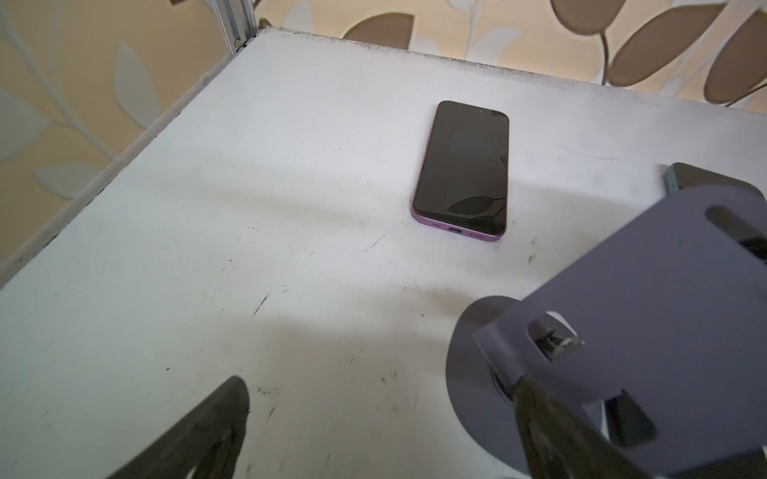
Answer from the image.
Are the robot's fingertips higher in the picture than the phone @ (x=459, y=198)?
no

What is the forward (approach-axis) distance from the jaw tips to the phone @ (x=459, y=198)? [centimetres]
about 13.4 cm

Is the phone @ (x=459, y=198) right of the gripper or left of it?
right

